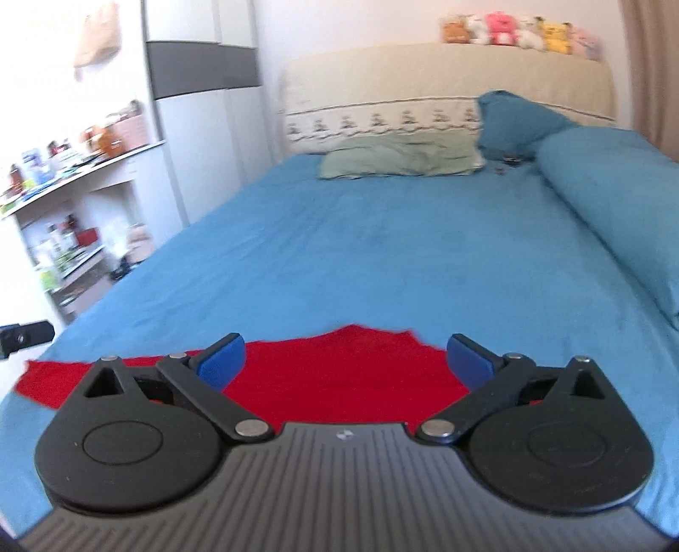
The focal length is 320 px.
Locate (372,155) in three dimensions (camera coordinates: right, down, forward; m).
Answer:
(0.108, -0.448, 1.201)

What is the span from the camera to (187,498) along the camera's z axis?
38 mm

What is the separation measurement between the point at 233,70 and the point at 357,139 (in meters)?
0.775

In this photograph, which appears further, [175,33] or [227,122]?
[227,122]

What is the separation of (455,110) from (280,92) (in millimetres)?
983

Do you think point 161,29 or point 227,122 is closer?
point 161,29

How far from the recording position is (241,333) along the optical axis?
0.485m

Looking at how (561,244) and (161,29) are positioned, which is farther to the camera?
(161,29)

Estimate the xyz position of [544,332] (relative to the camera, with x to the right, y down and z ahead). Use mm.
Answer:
(294, 95, 391)

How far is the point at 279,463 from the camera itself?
0.161 feet

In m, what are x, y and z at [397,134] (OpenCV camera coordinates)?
(0.229, -0.590, 1.298)

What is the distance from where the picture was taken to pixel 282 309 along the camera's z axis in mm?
533

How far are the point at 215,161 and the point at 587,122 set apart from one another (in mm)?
1853

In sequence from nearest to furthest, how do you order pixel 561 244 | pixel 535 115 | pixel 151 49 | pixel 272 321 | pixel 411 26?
pixel 272 321, pixel 561 244, pixel 151 49, pixel 535 115, pixel 411 26

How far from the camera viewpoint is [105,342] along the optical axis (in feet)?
1.544

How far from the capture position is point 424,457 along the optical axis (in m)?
0.050

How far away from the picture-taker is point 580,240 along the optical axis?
57.5 centimetres

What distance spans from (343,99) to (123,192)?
1.173m

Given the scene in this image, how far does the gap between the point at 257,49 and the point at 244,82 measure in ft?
1.037

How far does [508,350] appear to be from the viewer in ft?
1.254

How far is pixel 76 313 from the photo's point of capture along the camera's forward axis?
2.920 ft

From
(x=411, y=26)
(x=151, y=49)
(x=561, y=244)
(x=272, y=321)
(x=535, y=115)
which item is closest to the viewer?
(x=272, y=321)

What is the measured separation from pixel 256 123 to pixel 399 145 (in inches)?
35.81
